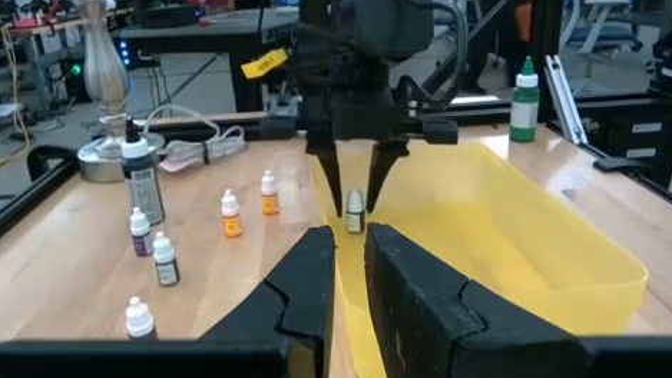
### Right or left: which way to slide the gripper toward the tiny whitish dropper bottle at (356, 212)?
right

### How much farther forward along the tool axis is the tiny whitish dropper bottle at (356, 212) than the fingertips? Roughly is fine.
0.31 m forward.

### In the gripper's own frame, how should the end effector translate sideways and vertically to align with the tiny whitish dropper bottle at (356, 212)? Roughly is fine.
0.04 m right, then 0.15 m down.

